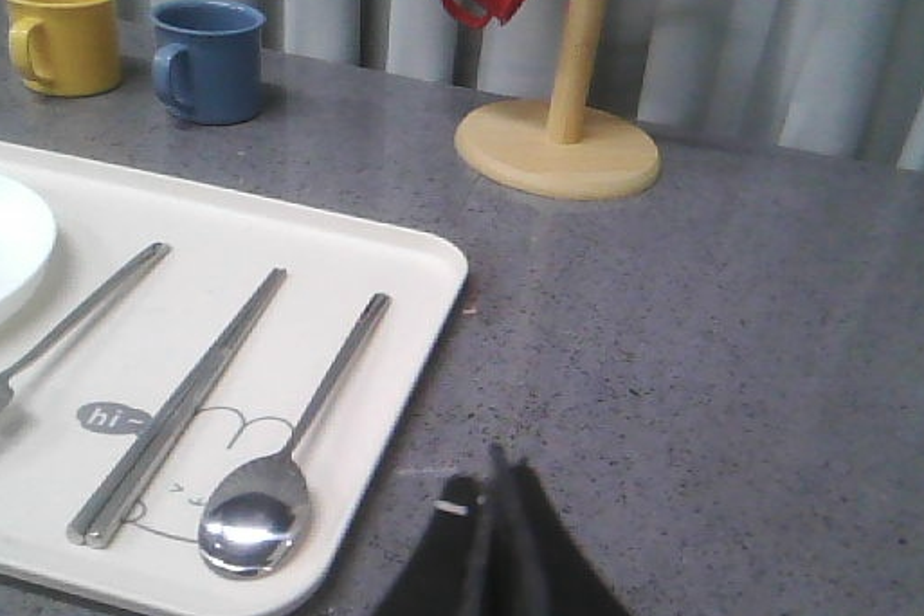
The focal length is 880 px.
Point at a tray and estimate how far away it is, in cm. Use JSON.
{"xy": [76, 413], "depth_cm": 36.7}
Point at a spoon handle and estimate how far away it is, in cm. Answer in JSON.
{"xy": [380, 301], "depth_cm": 45.4}
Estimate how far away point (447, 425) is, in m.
0.386
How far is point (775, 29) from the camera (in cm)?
67.9
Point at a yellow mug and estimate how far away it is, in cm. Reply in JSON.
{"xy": [63, 22], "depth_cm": 60.7}
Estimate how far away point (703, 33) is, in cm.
67.8
